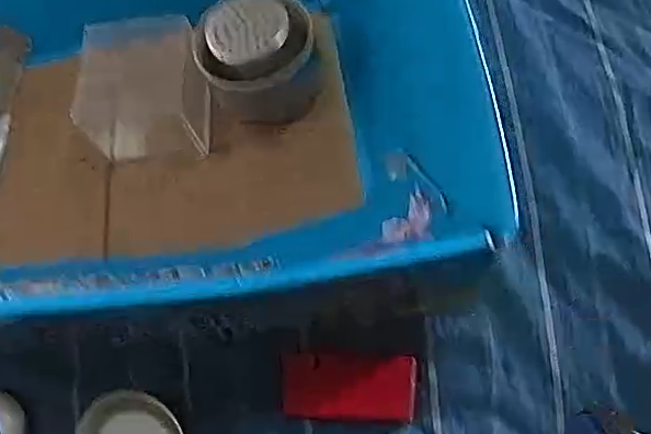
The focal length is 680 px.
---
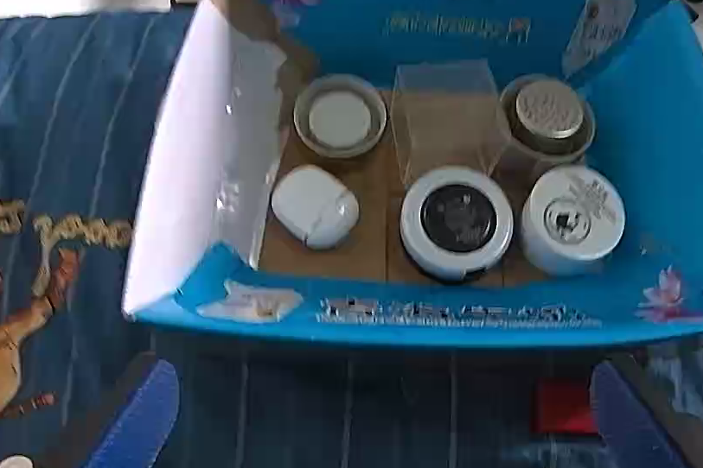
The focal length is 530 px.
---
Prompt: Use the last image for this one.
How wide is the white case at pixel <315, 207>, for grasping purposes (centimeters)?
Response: 5.8cm

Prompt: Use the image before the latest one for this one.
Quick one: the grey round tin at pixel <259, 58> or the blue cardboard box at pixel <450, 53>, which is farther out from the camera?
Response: the grey round tin

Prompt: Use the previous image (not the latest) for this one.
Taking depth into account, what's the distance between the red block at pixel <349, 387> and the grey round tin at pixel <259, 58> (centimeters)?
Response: 17.6cm

